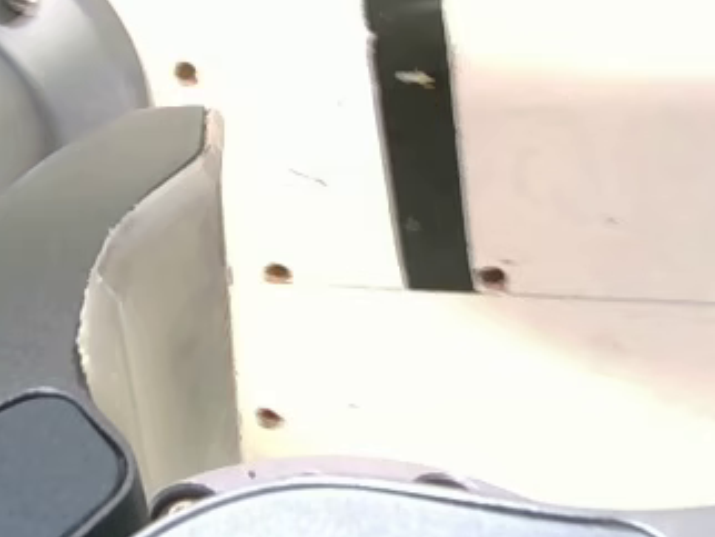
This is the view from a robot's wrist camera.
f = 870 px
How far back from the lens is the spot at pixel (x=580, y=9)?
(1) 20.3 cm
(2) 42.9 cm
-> 1
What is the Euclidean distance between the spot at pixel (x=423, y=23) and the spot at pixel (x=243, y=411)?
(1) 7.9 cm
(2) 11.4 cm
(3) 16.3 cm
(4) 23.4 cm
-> 3
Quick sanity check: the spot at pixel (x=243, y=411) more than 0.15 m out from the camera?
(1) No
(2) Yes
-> 2
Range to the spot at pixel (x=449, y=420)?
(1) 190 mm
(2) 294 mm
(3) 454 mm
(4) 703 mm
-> 2
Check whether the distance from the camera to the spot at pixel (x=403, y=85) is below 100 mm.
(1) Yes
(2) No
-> 2
